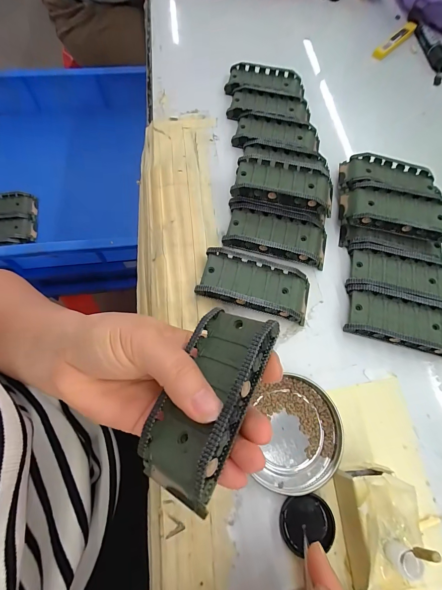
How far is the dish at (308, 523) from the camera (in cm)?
19.6
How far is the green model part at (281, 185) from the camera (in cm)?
28.5
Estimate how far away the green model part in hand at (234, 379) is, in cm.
15.5
